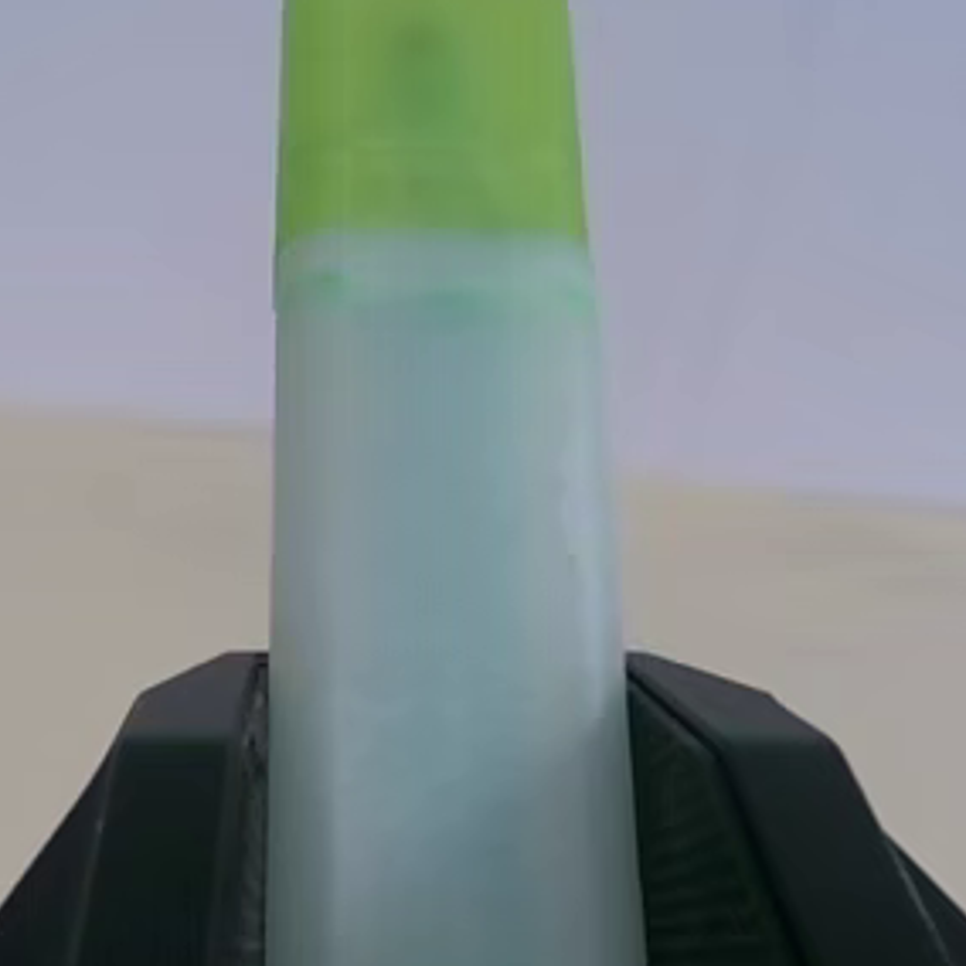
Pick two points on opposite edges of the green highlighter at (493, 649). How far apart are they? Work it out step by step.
Physical size ≈ 2.3 cm
Edges: (270, 649), (620, 649)
Size in the image = 620 − 270 = 350 px
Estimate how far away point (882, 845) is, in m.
0.068
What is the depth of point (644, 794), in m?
0.082
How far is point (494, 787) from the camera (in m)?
0.082
